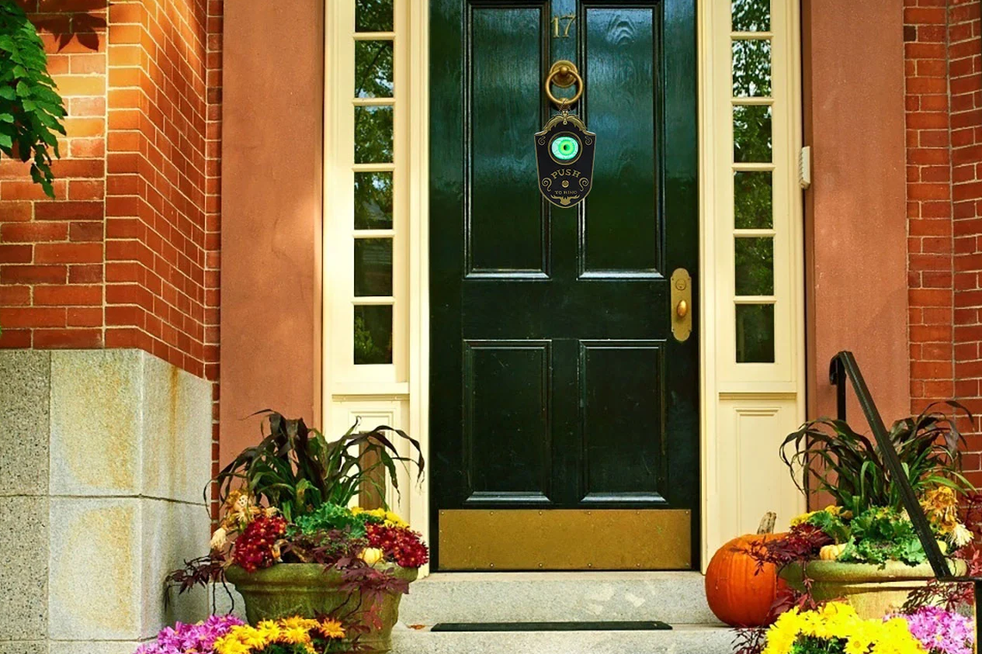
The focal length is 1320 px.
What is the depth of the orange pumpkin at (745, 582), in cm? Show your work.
Edges: (747, 533), (746, 626)
Physical size ≈ 32.7 cm
Apparent size = √((747 - 746)² + (626 - 533)²) = 93 px
Depth = focal length × physical size / apparent size = 1320 × 32.7 / 93 = 464.1 cm
